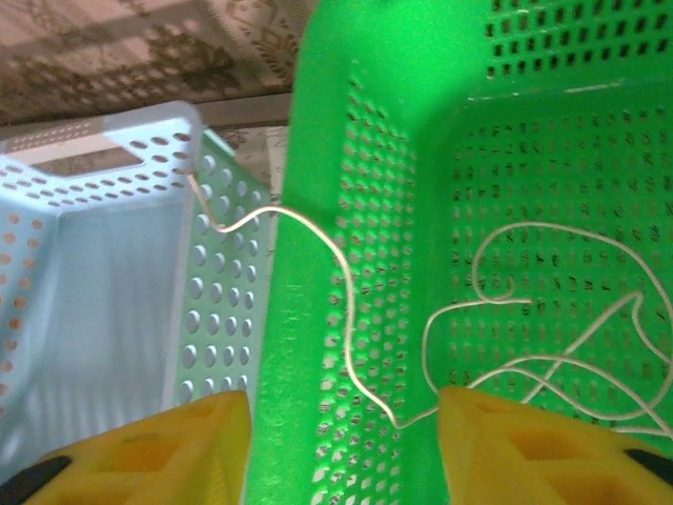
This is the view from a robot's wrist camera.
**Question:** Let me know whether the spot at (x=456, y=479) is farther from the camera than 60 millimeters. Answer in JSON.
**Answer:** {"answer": true}

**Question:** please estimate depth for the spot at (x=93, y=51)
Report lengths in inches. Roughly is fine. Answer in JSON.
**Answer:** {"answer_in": 11}

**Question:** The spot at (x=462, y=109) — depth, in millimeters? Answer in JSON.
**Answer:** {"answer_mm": 221}

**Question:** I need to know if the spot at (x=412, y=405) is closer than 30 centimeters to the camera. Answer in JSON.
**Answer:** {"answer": true}

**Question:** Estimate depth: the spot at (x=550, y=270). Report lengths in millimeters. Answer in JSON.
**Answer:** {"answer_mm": 193}

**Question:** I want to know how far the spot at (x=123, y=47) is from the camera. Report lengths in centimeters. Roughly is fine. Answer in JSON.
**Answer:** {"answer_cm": 28}

